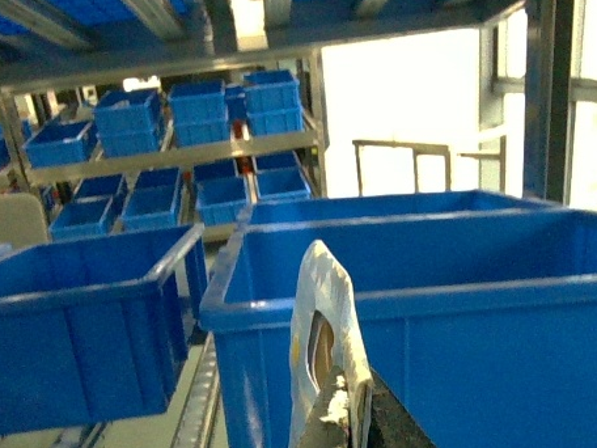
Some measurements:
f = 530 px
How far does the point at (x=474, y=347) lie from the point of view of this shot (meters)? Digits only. 0.36
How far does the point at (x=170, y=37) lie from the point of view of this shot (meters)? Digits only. 0.86
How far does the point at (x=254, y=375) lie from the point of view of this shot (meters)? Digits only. 0.35
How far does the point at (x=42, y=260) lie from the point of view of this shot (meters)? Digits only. 0.98
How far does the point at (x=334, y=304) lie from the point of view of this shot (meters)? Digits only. 0.11
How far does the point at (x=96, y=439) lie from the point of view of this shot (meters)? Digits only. 0.63
